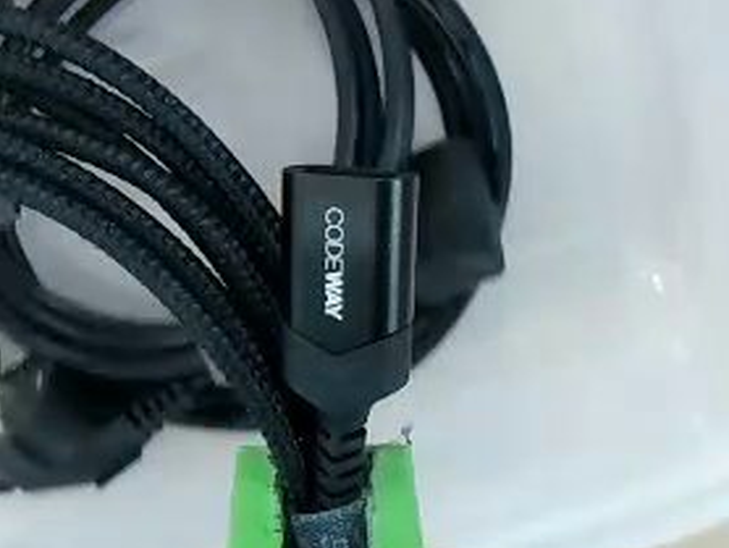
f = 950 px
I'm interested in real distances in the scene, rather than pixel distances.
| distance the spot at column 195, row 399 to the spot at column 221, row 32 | 0.109 meters. |
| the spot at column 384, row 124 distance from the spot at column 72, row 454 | 0.125 meters. |
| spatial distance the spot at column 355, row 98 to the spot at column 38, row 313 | 0.105 meters. |
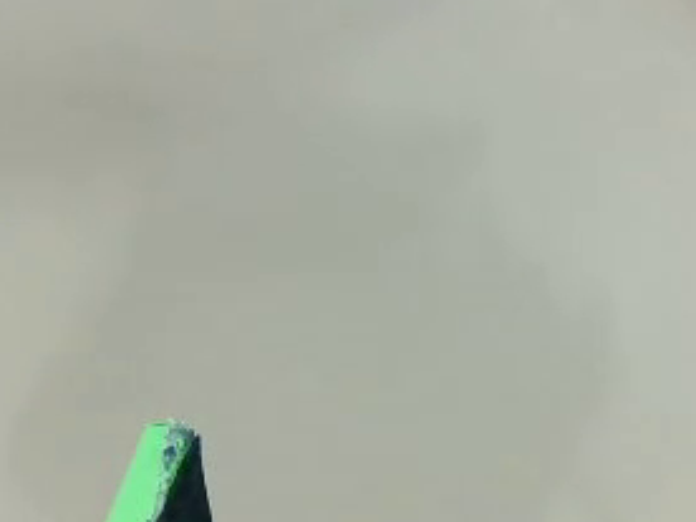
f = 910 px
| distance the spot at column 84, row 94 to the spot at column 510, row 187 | 0.209 meters. |
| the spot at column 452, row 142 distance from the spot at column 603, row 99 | 0.083 meters. |
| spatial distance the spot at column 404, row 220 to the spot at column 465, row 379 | 0.078 meters. |
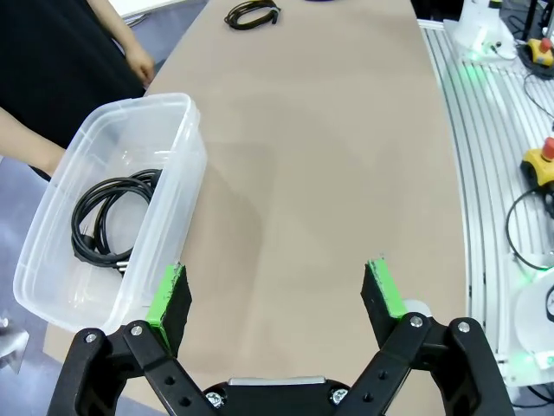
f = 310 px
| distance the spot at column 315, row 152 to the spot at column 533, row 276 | 0.458 meters. |
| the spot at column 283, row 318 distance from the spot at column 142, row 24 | 2.413 meters. |
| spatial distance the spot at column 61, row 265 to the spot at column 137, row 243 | 0.200 meters. |
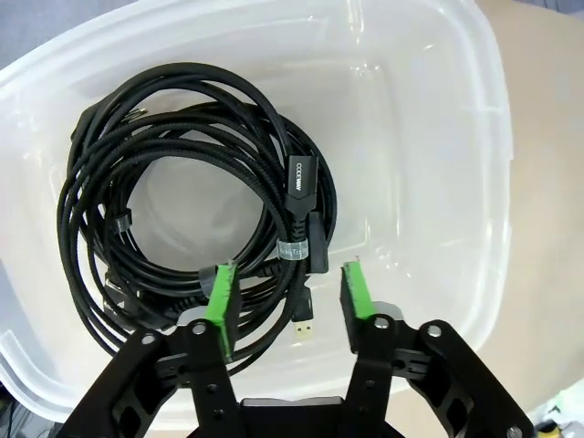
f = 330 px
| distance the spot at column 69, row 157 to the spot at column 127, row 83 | 0.059 meters. |
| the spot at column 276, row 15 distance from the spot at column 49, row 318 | 0.272 meters. |
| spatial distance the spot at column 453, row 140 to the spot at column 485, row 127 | 0.025 meters. |
